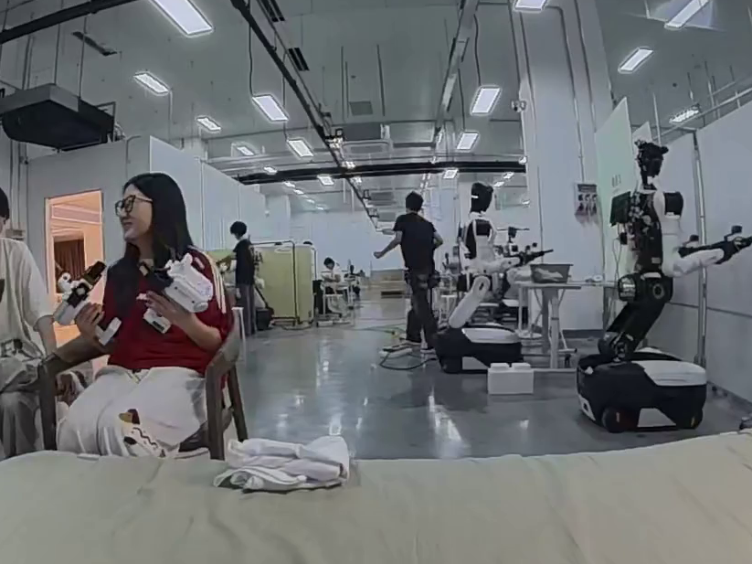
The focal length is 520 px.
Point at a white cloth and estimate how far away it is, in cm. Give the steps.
Pixel: (259, 463)
Endpoints: (227, 465), (350, 461)
Size in the image = √((350 − 227)² + (465 − 461)²) = 123 px
Real size ≈ 22.1 cm
Distance from the camera = focal length × real size / size in the image = 520 × 22.1 / 123 = 93.4 cm
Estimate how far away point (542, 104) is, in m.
5.450
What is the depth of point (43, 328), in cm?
167.7
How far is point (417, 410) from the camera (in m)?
3.195
